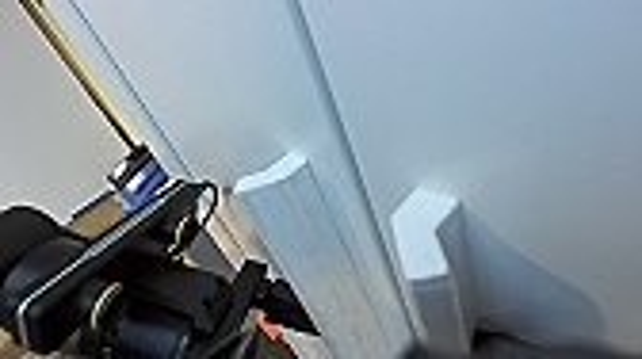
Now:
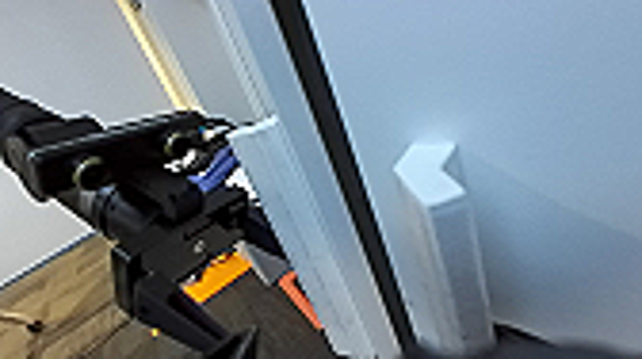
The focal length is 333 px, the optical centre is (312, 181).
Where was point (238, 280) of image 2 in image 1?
hidden
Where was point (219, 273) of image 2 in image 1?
hidden
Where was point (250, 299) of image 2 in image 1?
hidden
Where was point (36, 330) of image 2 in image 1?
out of view
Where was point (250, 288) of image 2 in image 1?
hidden
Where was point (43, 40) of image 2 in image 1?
out of view
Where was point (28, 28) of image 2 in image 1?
out of view
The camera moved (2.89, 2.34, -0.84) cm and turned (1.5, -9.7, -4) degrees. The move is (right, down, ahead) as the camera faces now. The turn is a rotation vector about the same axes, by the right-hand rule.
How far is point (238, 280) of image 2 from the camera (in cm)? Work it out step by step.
Match in image 1: hidden, so can't triangulate
Depth ≈ 180.2 cm
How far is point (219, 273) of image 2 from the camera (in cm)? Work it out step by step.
Match in image 1: hidden, so can't triangulate
Depth ≈ 190.3 cm
